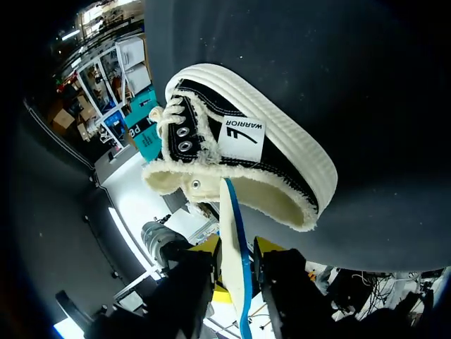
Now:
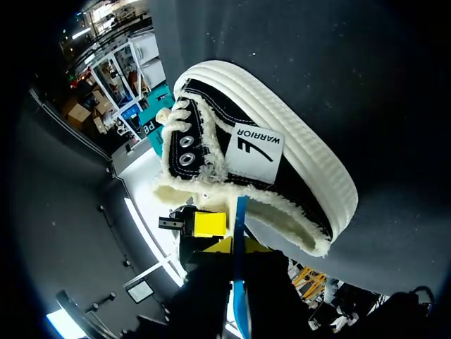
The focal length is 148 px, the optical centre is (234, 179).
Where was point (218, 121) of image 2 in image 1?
[210, 113]
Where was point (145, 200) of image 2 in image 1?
[129, 207]
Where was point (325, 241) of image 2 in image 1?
[312, 211]
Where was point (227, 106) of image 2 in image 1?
[217, 100]
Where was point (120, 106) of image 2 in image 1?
[103, 113]
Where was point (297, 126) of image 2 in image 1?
[277, 115]
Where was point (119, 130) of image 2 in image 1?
[102, 137]
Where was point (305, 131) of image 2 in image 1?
[285, 118]
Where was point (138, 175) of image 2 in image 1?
[122, 183]
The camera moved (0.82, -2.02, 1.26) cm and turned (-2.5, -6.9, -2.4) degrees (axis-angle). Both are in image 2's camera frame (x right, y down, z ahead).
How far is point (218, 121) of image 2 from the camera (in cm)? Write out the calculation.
Same point in image 1: (210, 113)
Lens distortion: too large to triangulate
Depth by eye ≈ 11.0 cm
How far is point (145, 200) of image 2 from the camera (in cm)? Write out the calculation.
Same point in image 1: (129, 207)
Lens distortion: too large to triangulate
Depth by eye ≈ 261.2 cm
